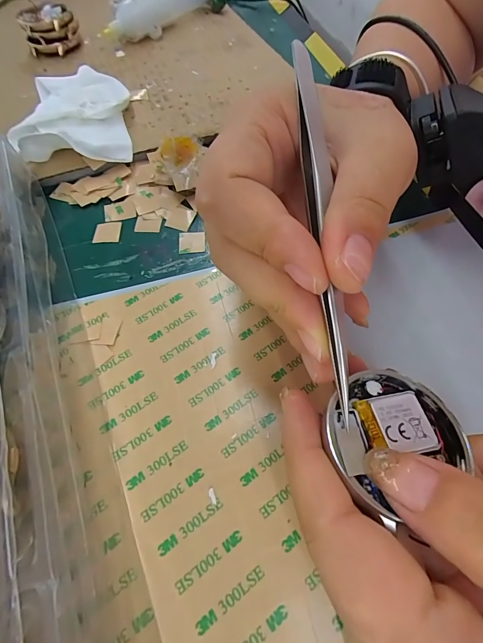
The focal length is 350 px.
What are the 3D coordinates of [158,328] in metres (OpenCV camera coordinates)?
(-0.041, 0.002, 0.181)

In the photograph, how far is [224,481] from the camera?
0.477ft

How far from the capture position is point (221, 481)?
14.6cm

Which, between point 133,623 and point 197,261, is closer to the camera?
point 133,623

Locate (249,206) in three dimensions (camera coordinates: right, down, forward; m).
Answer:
(0.002, -0.033, 0.097)

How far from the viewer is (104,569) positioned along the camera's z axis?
0.137 metres

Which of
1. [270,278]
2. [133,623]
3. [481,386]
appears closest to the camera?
[270,278]

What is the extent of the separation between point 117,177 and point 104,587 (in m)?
0.215

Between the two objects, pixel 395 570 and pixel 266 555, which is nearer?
pixel 395 570

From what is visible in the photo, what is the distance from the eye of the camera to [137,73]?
28.8 centimetres

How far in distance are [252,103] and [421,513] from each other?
123 mm

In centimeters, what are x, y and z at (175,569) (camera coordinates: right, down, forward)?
(-2.3, 8.6, 13.4)

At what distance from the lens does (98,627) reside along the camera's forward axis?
0.129 meters

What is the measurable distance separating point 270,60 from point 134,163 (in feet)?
0.557

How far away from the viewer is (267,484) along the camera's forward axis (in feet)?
0.472

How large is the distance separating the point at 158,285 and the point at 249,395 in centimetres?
7.9

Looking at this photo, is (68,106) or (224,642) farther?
(68,106)

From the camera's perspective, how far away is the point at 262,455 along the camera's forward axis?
0.149m

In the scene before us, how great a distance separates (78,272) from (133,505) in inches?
4.88

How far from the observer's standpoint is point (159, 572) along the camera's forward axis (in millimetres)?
134

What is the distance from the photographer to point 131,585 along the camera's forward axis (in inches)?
5.27

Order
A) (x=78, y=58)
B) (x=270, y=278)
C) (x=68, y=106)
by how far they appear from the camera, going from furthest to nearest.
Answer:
(x=78, y=58) → (x=68, y=106) → (x=270, y=278)

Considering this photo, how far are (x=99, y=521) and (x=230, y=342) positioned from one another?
0.086 metres
